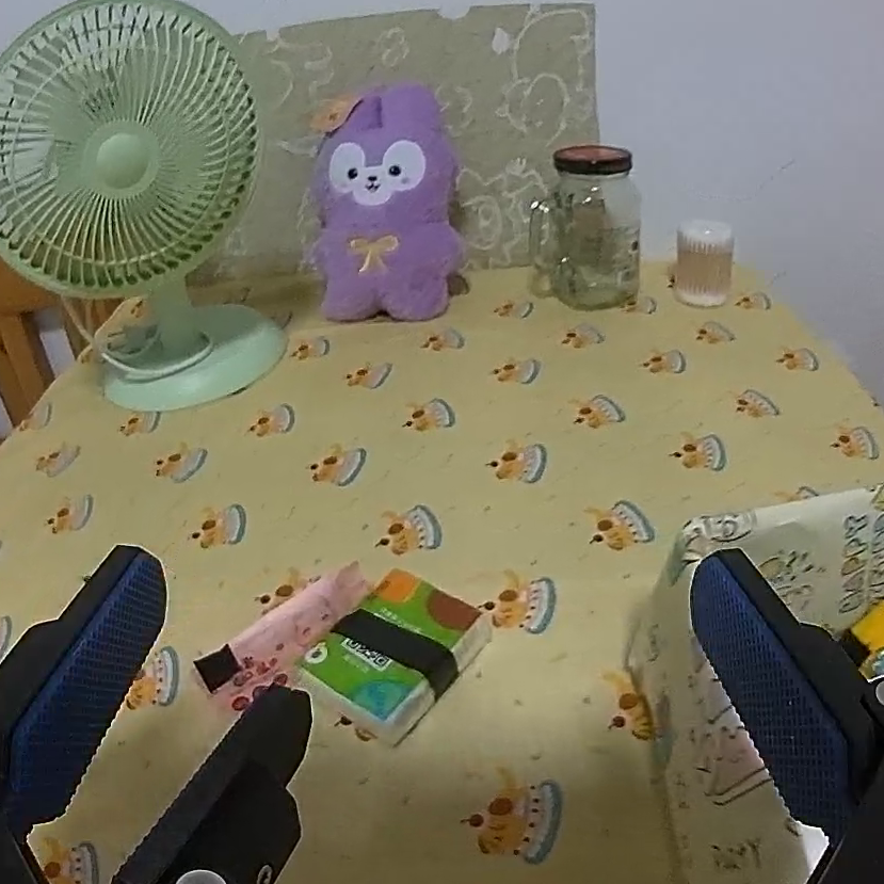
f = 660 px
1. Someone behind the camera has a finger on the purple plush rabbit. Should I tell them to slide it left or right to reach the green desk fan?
Left.
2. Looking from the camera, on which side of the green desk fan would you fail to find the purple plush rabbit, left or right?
Left.
